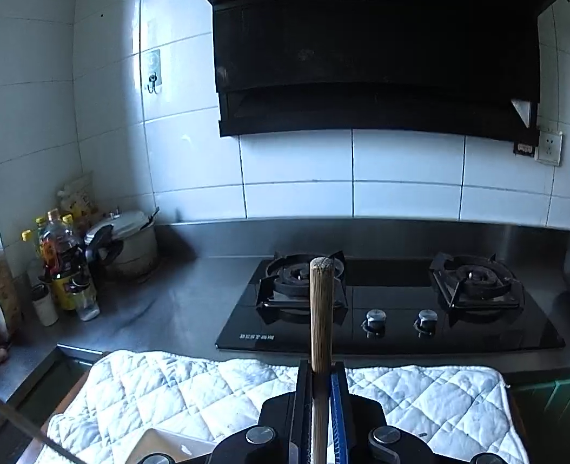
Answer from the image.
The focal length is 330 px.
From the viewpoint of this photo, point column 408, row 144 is 89.3 cm away.
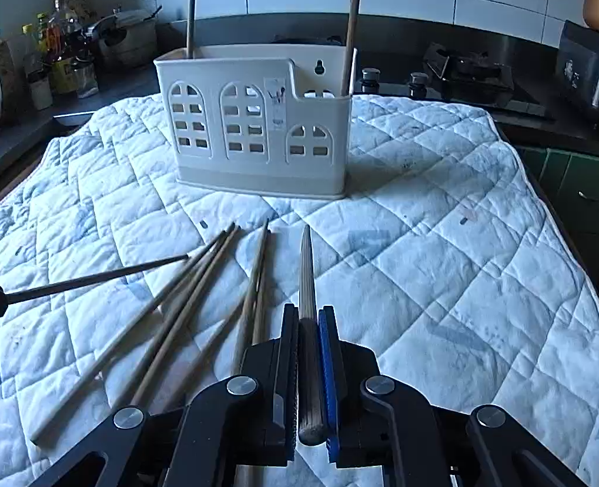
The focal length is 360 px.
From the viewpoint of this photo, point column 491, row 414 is 6.8 cm away.
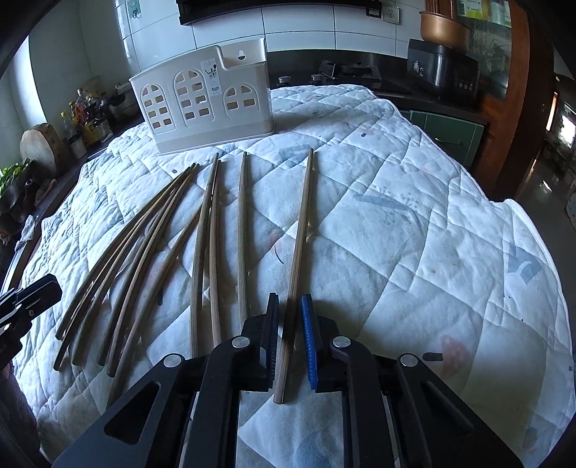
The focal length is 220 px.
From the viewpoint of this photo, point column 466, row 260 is 13.2 cm away.
